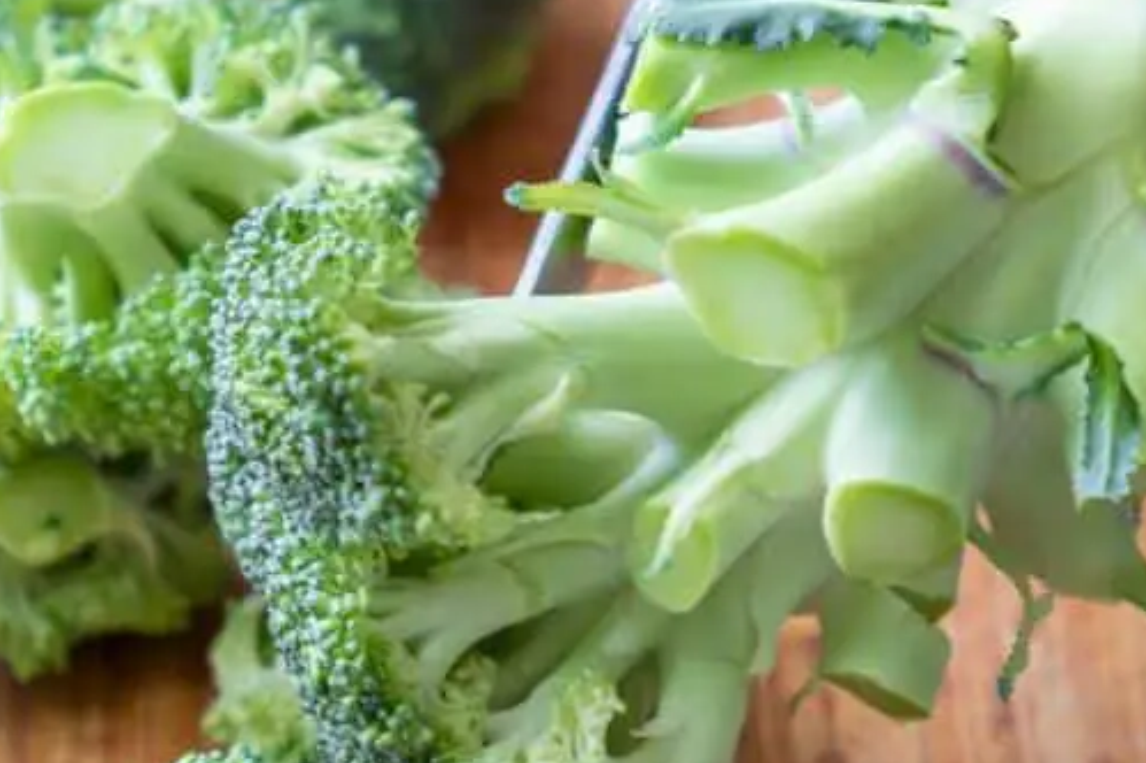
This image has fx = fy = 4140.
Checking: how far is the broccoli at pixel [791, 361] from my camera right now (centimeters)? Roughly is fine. 36 centimeters
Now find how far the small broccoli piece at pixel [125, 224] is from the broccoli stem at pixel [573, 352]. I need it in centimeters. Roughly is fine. 5 centimeters
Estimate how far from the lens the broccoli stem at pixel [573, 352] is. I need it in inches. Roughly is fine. 15 inches
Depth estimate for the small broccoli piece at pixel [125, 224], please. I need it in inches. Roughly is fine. 15 inches
